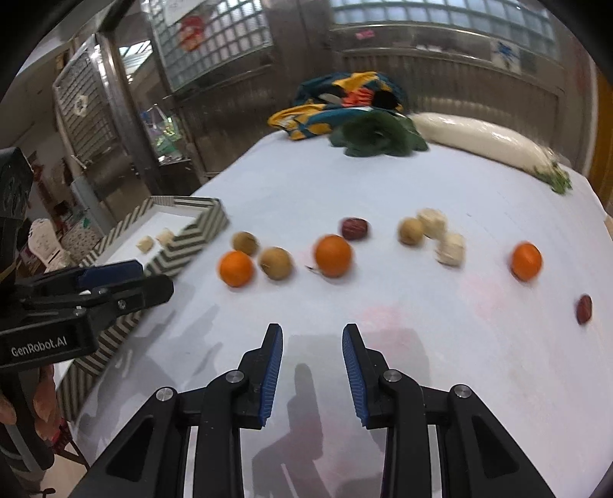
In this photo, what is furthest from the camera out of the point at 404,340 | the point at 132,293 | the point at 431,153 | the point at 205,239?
the point at 431,153

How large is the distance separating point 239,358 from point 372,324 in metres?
0.097

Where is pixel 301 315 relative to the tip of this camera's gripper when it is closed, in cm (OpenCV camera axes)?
(-0.6, -0.4, 4.5)

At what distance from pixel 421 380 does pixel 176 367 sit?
0.589ft

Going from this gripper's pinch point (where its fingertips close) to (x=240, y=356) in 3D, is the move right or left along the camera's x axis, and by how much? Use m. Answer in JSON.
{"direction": "left", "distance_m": 0.050}

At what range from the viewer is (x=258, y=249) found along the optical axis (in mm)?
235

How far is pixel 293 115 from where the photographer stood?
460mm

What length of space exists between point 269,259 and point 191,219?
20.6cm

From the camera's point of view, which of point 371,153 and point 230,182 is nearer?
point 371,153

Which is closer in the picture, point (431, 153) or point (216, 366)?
point (216, 366)

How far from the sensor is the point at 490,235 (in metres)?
0.188

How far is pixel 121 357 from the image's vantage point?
0.171 meters

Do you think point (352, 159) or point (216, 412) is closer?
point (216, 412)

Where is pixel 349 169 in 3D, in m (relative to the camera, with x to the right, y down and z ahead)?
(0.061, -0.152, 0.324)

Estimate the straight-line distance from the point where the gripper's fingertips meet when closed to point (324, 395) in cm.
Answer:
4.0

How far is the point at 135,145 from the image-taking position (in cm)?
127.4

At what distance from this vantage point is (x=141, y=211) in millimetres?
351

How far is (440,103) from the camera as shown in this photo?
1.389 ft

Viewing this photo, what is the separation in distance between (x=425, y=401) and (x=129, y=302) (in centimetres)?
14.1

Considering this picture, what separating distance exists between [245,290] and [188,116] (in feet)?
3.685

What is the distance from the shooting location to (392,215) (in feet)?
0.764

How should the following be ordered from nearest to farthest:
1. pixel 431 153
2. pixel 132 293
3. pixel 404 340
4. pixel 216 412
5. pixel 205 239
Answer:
pixel 216 412 → pixel 132 293 → pixel 404 340 → pixel 205 239 → pixel 431 153

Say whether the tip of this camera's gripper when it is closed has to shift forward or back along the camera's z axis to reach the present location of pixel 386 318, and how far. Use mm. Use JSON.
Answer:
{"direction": "forward", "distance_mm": 29}

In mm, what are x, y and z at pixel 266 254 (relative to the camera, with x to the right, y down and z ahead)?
(-34, -15, 191)

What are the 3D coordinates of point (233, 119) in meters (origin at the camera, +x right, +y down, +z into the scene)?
(-0.301, -0.616, 0.776)

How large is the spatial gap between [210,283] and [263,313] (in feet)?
0.241

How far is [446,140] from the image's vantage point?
33.3 centimetres
